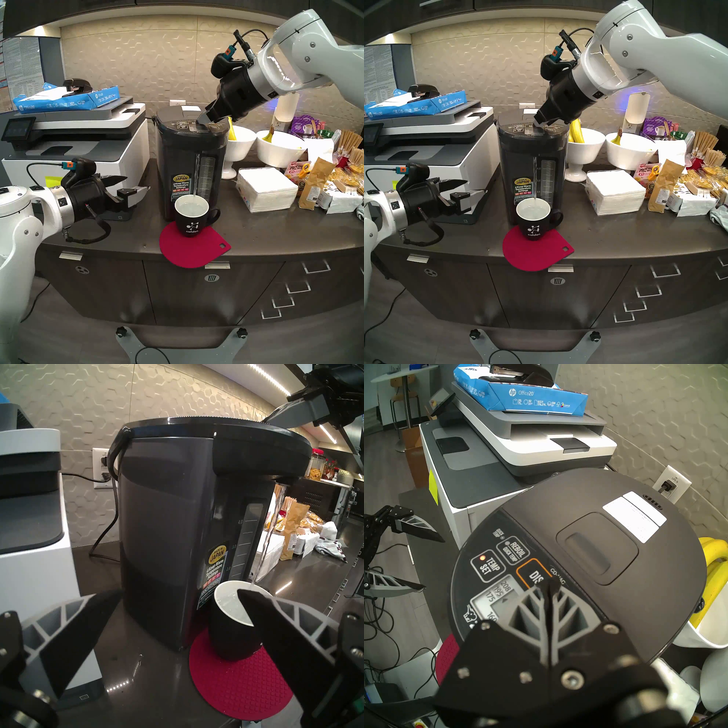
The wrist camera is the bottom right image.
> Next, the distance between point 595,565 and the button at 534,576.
4.7 cm.
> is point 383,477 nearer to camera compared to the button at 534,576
No.
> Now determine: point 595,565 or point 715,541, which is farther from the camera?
Point 715,541.
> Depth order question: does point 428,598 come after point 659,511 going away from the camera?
Yes.
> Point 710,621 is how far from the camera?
35.8 cm.
